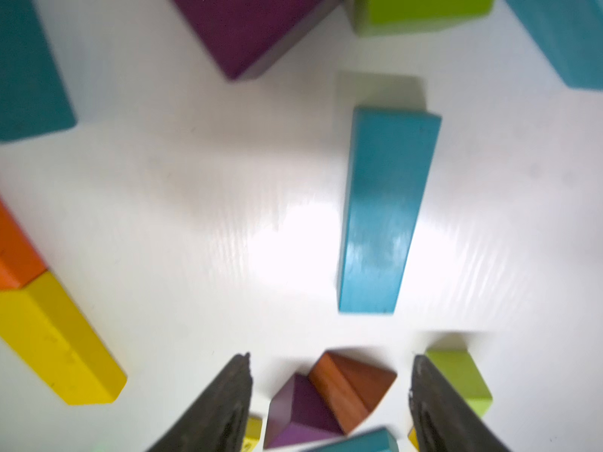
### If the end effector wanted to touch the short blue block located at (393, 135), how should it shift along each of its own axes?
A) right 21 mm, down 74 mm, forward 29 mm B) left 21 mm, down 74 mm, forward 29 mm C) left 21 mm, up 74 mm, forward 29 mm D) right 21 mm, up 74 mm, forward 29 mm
D

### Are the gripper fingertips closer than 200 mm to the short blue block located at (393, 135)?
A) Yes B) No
A

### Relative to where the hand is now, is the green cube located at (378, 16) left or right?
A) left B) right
B

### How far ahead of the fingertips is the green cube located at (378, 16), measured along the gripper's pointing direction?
12 mm

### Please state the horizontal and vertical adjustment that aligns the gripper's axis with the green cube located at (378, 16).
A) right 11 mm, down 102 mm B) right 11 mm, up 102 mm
B

